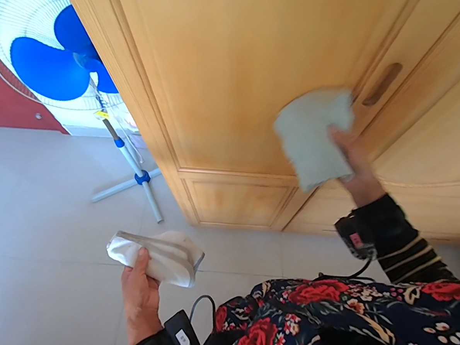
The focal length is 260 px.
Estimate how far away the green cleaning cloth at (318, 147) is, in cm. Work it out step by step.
Endpoints: (311, 90), (311, 190)
Actual size ≈ 16.8 cm
Apparent size = 190 − 90 = 100 px
Depth = focal length × actual size / apparent size = 260 × 16.8 / 100 = 43.7 cm
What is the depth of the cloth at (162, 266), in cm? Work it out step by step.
Endpoints: (112, 236), (198, 268)
Actual size ≈ 18.1 cm
Apparent size = √((198 − 112)² + (268 − 236)²) = 92 px
Depth = focal length × actual size / apparent size = 260 × 18.1 / 92 = 51.2 cm
